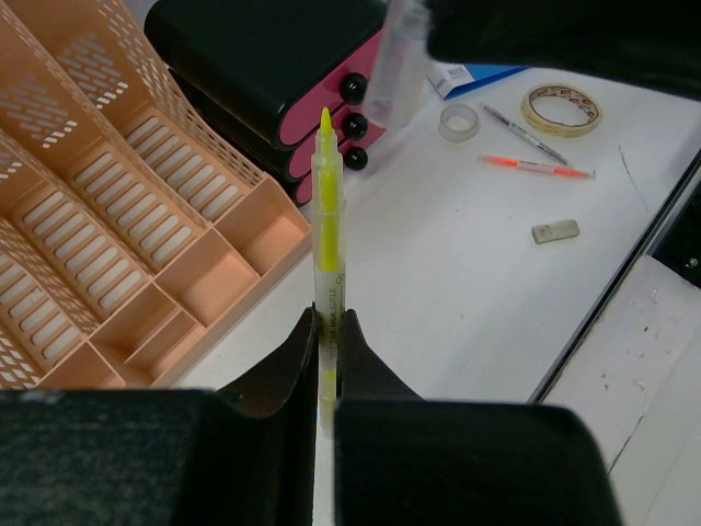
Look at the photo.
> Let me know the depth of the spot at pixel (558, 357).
480 mm
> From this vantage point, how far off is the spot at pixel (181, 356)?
445 mm
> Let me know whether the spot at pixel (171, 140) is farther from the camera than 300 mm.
Yep
